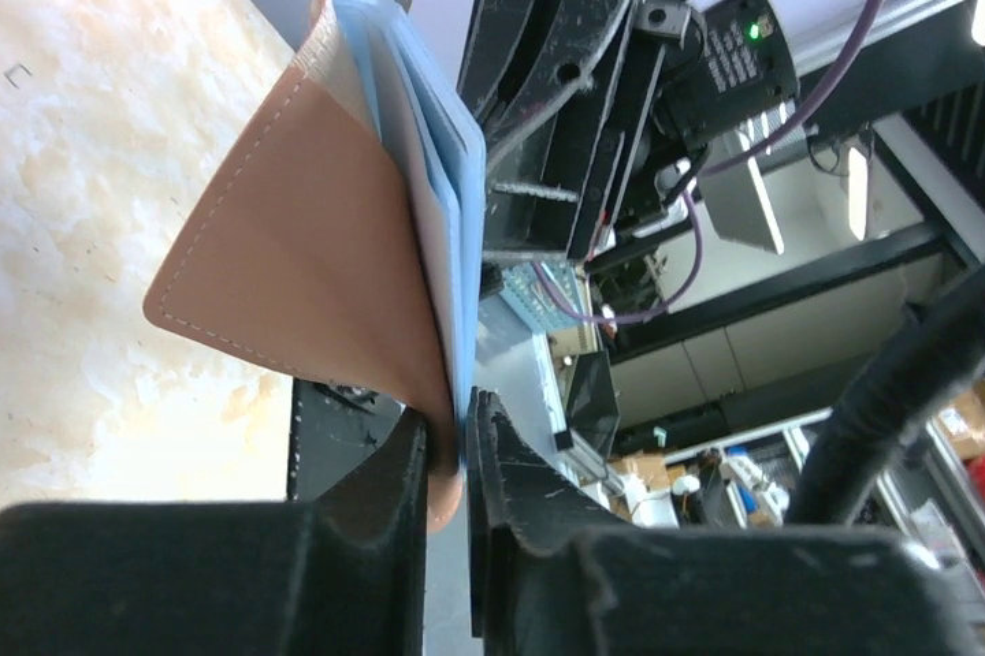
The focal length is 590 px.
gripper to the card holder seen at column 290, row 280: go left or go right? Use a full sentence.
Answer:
To bring the tool in line with the card holder seen at column 290, row 280, nudge it left.
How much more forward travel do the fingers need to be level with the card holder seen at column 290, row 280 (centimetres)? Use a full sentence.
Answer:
Counting only the direction the gripper points, the card holder seen at column 290, row 280 is ahead of the jaw tips by 1.0 centimetres.
